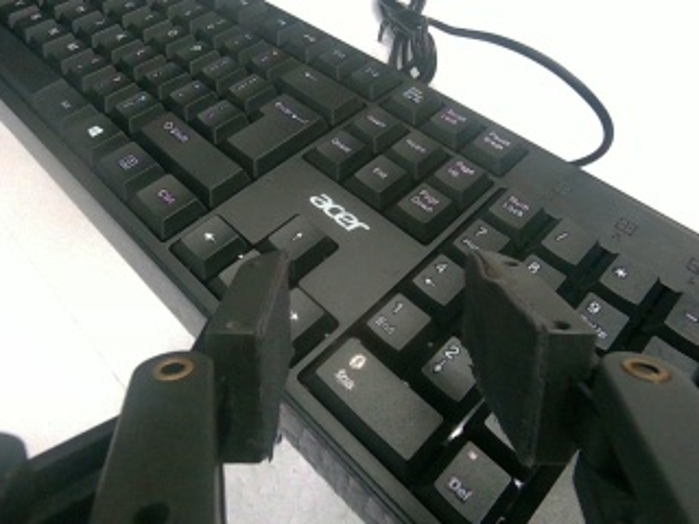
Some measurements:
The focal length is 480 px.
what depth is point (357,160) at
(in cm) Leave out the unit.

16.7

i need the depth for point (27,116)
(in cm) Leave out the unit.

18.7

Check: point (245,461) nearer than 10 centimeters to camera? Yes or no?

yes

